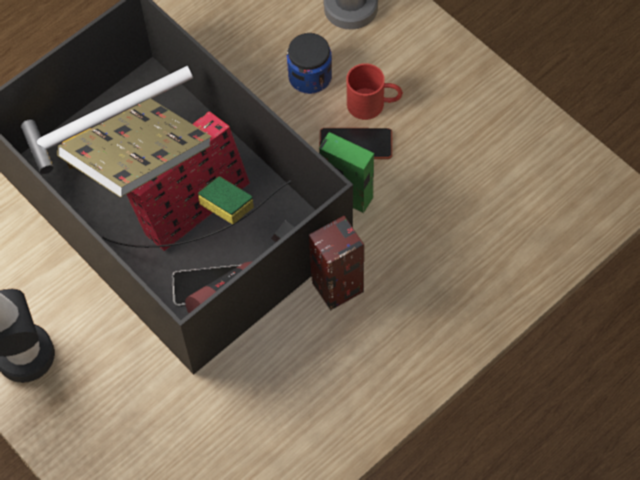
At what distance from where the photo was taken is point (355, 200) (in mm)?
2747

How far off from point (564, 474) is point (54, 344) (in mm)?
1322

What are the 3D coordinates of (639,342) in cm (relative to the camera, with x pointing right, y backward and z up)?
(78.0, -351.6, -25.0)

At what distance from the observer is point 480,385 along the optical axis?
3473mm

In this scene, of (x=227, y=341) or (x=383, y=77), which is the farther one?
(x=383, y=77)

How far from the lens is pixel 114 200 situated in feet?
9.181

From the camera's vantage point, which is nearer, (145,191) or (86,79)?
(145,191)

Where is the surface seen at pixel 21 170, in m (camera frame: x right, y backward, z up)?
(-0.549, -2.649, 0.128)

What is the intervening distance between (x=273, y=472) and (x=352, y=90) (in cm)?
76.3

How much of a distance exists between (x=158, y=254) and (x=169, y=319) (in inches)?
11.63

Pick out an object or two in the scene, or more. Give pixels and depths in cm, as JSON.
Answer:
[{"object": "box", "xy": [337, 262], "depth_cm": 252.3}]

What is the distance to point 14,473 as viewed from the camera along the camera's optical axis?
3397mm

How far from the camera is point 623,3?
3988mm

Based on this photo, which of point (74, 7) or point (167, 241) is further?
point (74, 7)

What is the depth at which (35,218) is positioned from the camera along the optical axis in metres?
2.787

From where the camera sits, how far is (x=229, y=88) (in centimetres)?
271.3

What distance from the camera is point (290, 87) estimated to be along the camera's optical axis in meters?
2.914

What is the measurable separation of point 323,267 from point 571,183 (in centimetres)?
56.1
